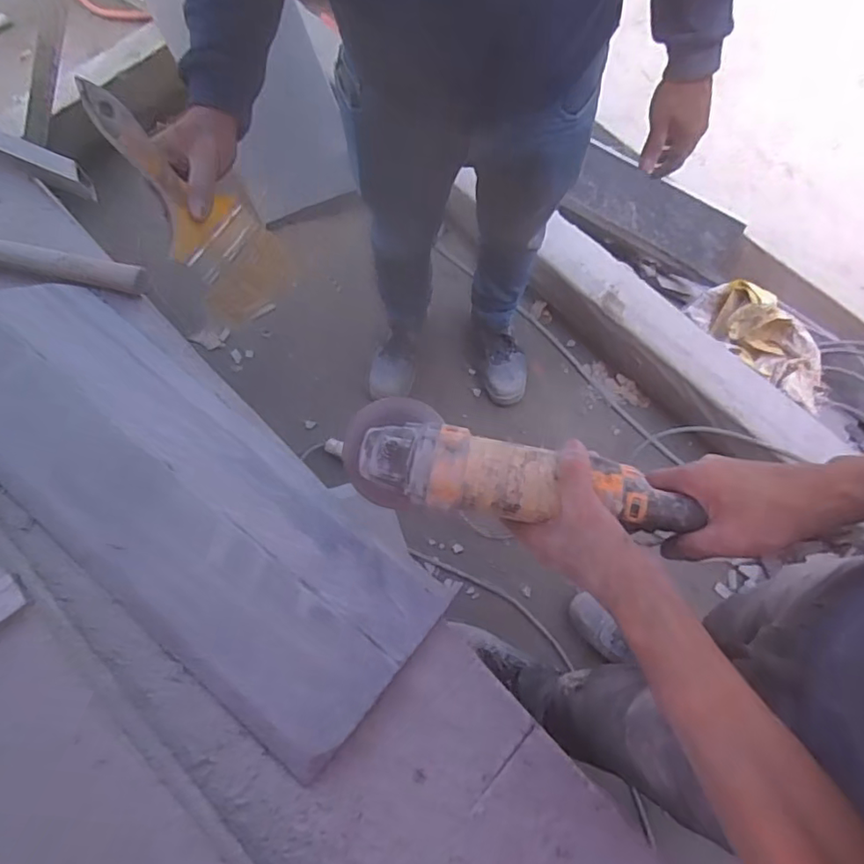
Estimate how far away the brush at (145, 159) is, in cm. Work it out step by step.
Opposite edges: (76, 78), (254, 233)
Real size across the line of sight ≈ 21.3 cm
Size in pixels = √((254 - 76)² + (233 - 78)²) = 236 px
Focal length ≈ 570 px
Depth = focal length × real size / size in pixels = 570 × 21.3 / 236 = 51.4 cm
